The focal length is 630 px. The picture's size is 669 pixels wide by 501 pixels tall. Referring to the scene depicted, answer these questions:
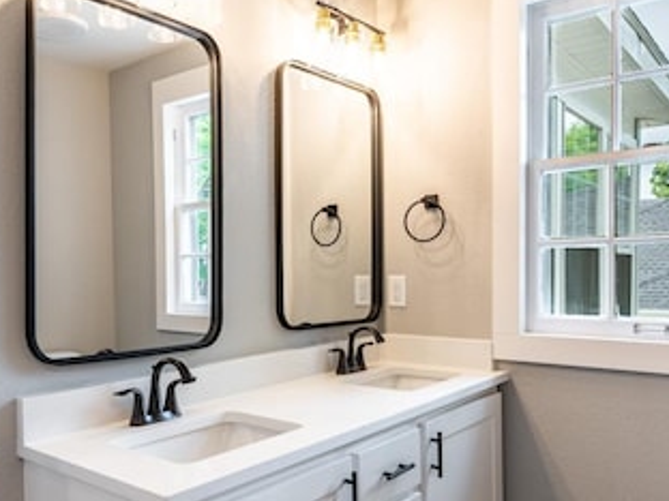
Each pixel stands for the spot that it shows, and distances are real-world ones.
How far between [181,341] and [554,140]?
58.9 inches

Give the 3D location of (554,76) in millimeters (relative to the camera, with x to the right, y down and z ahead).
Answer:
(749, -610, 2364)

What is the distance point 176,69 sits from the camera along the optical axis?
68.9 inches

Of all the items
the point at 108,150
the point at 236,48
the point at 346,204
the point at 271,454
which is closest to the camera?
the point at 271,454

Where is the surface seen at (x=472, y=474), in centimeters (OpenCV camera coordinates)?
(43, 73, 208)

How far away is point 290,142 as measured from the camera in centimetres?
215

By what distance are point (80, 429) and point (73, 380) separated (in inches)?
4.7

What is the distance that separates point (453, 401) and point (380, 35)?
1.42 metres

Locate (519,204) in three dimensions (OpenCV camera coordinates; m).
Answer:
(0.62, -0.16, 2.30)

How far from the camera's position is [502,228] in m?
2.32

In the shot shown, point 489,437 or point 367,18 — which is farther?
point 367,18

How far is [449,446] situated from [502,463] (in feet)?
1.47

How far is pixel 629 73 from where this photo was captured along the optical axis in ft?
7.26

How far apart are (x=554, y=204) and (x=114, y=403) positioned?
64.9 inches

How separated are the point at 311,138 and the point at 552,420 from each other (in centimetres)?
127

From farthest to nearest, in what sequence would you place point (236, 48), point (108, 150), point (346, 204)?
point (346, 204) > point (236, 48) > point (108, 150)

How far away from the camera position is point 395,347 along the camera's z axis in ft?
8.33

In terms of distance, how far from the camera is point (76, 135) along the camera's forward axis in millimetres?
1482

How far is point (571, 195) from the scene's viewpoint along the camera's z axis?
2318mm

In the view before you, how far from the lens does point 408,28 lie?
2.57 metres

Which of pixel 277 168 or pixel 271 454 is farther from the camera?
pixel 277 168

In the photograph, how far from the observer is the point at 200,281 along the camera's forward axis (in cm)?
180

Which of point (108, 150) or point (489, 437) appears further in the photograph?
point (489, 437)
